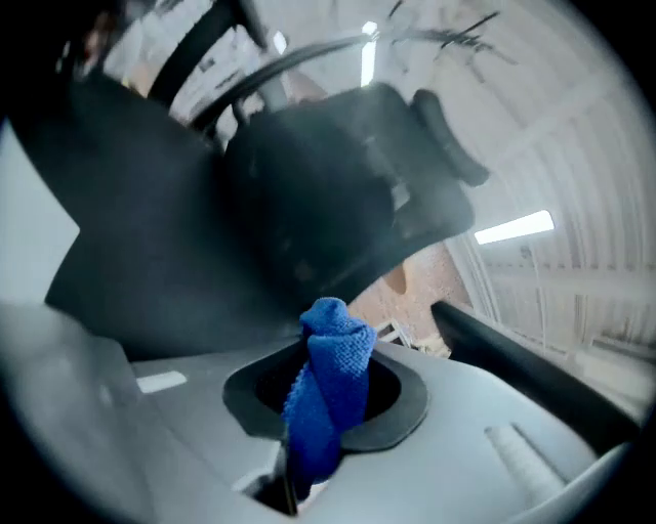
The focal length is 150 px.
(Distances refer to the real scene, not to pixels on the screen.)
Determine the distance from the spot at (x=392, y=186) to the spot at (x=336, y=172). Reply in plain English. -> About 0.125m.
In this picture, how far from the camera is the spot at (x=408, y=313)? Reply in plain English. -> Its depth is about 2.593m.
What depth would a depth sensor at the camera report for the spot at (x=300, y=192)? Reply in plain English. -> It's 0.296m away.
How far apart are the spot at (x=296, y=175) and the spot at (x=414, y=306) in real space, point to point? Reply in plain English. -> roughly 3.003m
Can you tell how far the spot at (x=336, y=172) is from the camera? Reply in plain English. -> The spot at (x=336, y=172) sits about 0.290m away.
What's the z-distance of the spot at (x=379, y=168) from the camera? Reply in plain English. -> Its depth is about 0.300m.
Is the spot at (x=392, y=186) at a shallower depth than the spot at (x=414, y=306)? (yes/no) -> yes
